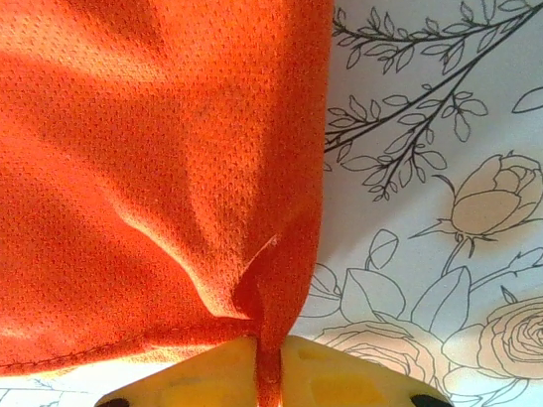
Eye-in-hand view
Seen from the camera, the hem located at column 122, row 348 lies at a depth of 10.2 centimetres.
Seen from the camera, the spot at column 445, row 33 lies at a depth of 6.8 centimetres.
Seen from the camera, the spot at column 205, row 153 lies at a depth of 7.9 centimetres.
